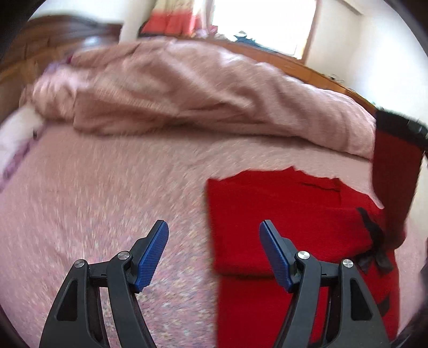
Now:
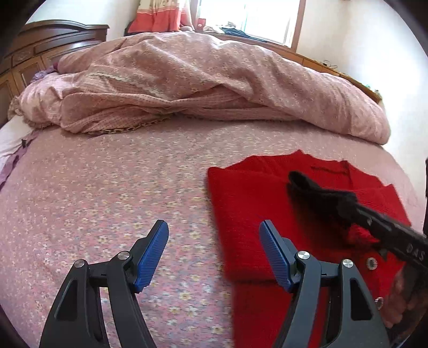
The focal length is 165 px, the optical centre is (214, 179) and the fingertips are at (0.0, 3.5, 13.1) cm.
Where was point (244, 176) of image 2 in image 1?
[239, 187]
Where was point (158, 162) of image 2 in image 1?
[164, 168]
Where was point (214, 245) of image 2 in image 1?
[208, 243]
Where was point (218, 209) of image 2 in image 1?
[214, 213]
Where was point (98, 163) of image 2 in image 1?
[109, 163]
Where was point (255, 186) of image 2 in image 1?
[247, 197]
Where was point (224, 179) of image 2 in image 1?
[222, 189]
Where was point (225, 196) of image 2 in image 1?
[221, 203]
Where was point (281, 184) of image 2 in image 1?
[273, 196]
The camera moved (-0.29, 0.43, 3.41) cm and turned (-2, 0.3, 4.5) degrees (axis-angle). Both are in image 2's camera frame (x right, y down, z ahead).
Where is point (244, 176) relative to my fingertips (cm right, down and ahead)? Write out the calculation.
In image 1: (239, 187)
Lens distortion: small
Without the rotation = (239, 187) rotated by (2, -0.3, -4.5) degrees = (238, 179)
Parallax in x = 238 − 244 = -6 px, too small to triangulate
Depth by eye ≈ 20.6 cm
Right of the camera = (x − centre x) × depth / focal length = (244 − 214) × 20.6 / 165 = 3.7 cm
Down from the camera = (y − centre y) × depth / focal length = (176 − 179) × 20.6 / 165 = -0.4 cm
From the fingertips = (right, down, depth) − fingertips = (3.7, -0.4, 20.6) − (0.0, 3.5, 13.1) = (3.7, -3.9, 7.5) cm
Between the fingers? no
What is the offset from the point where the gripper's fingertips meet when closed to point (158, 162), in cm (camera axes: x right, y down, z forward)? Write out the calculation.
In image 1: (164, 168)
Lens distortion: small
Without the rotation = (164, 168) rotated by (2, -0.3, -4.5) degrees = (162, 166)
Parallax in x = 162 − 158 = 4 px, too small to triangulate
Depth by eye ≈ 24.1 cm
Right of the camera ≈ -8.6 cm
Down from the camera ≈ -2.6 cm
From the fingertips = (right, down, depth) − fingertips = (-8.6, -2.6, 24.1) − (0.0, 3.5, 13.1) = (-8.6, -6.1, 11.0) cm
Between the fingers? no
